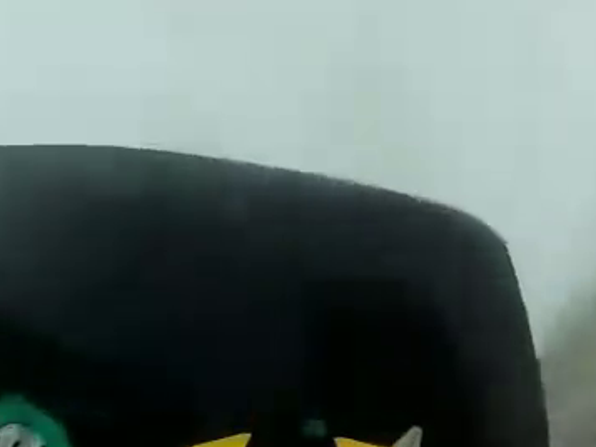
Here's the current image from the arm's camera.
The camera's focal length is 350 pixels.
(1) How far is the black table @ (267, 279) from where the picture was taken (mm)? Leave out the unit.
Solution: 199
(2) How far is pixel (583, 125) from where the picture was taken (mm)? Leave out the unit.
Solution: 213
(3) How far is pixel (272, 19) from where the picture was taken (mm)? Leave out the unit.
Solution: 235
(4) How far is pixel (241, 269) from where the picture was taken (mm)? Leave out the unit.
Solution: 202
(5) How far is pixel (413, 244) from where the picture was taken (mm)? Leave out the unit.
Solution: 240
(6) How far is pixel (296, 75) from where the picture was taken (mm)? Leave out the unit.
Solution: 261
